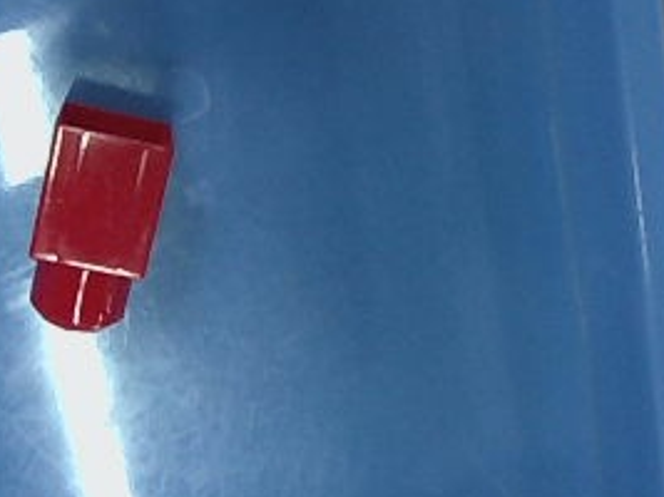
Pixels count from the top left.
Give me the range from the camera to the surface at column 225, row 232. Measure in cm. approx. 33.1 centimeters
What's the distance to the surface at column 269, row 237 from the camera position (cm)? approx. 33.3 centimeters
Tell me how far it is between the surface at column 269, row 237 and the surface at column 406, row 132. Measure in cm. approx. 5.0 centimeters
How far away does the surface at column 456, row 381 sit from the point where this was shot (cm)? approx. 35.4 centimeters
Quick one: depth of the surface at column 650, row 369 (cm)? approx. 33.2 centimeters
